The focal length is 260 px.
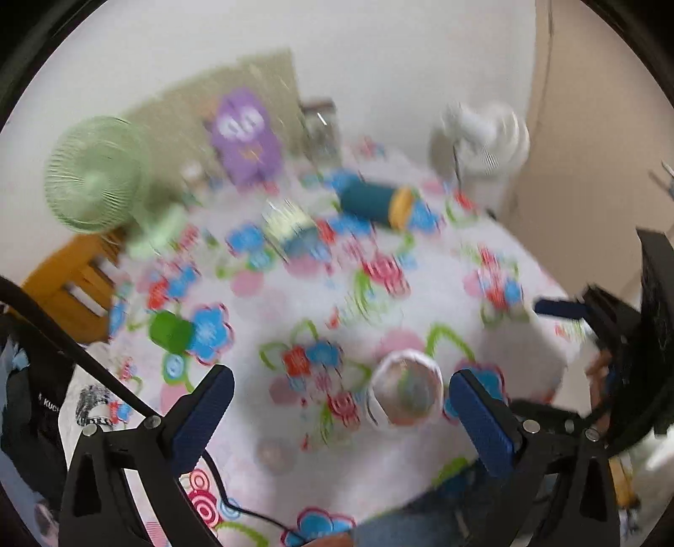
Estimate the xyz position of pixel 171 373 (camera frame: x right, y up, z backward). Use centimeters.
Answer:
(-23.0, -10.9, -28.9)

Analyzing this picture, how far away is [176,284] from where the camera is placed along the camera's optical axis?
377mm

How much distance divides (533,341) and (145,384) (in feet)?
1.76

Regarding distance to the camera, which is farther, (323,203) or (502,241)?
(323,203)

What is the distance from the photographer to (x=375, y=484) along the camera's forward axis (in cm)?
20.4

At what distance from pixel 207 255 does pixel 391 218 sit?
310 millimetres

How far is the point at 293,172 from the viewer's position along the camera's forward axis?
20.53 inches

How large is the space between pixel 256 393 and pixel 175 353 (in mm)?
127

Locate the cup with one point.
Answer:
[407,389]

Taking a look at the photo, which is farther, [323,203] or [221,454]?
[323,203]

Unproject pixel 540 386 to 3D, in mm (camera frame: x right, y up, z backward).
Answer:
(243, -112, -229)

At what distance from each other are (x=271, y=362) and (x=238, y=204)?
347mm

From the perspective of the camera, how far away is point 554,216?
87.3 centimetres

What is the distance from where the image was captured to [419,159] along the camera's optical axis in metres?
0.82

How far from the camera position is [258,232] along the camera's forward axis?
0.42 m

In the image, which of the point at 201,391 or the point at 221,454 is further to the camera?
the point at 221,454

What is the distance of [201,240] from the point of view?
0.43m

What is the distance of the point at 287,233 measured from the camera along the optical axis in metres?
0.33
